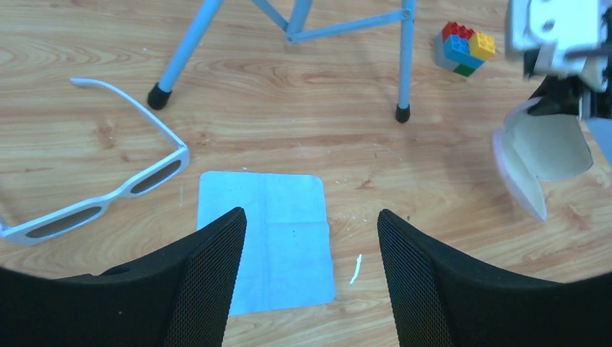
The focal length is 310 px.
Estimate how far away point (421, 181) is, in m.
0.408
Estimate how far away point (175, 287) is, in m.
0.075
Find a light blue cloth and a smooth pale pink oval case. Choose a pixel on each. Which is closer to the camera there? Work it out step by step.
Light blue cloth: pixel (286, 270), depth: about 31.0 cm
Smooth pale pink oval case: pixel (540, 147), depth: about 35.6 cm
Depths: 31.0 < 35.6
Answer: light blue cloth
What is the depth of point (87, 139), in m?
0.300
